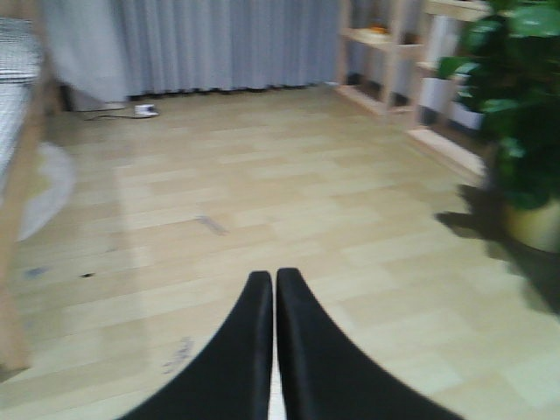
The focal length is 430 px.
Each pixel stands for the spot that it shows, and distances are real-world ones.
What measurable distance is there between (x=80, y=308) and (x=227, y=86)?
2.25 metres

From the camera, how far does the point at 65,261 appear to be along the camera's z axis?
1.54m

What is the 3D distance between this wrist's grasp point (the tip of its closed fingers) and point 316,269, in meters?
1.47

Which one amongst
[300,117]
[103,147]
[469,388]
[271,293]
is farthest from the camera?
[300,117]

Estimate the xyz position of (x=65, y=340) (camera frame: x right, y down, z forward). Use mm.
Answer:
(-575, 418, 1233)

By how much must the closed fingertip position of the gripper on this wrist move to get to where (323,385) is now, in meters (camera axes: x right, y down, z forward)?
(0.008, -0.001, -0.054)

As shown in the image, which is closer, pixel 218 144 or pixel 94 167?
pixel 94 167

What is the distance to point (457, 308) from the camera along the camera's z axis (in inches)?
55.94

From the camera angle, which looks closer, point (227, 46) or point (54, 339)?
point (54, 339)

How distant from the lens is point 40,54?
2290 mm

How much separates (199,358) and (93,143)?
256.2cm

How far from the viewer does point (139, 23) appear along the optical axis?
9.469 feet

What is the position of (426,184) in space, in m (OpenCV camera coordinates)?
(0.775, -0.039, 2.156)

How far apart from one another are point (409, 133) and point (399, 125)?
0.28 metres

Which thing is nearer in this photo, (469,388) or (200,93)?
(469,388)

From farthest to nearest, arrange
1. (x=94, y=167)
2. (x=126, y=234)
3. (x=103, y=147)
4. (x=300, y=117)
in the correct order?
1. (x=300, y=117)
2. (x=103, y=147)
3. (x=94, y=167)
4. (x=126, y=234)

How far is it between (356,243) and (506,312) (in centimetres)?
54.3

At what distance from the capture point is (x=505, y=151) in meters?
1.44

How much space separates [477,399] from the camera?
3.717ft

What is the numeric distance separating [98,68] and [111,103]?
23.2 centimetres

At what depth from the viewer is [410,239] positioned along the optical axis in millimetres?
1745

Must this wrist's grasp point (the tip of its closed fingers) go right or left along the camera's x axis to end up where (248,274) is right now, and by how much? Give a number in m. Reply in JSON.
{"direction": "left", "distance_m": 0.073}

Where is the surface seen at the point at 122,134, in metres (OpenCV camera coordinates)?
(-0.863, -0.340, 2.561)

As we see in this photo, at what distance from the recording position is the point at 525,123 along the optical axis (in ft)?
4.63

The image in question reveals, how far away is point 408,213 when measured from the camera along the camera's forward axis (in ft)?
6.25

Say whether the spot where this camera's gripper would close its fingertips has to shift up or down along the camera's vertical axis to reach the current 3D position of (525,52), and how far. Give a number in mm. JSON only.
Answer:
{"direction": "up", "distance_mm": 445}

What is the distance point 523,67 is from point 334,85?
2.30 meters
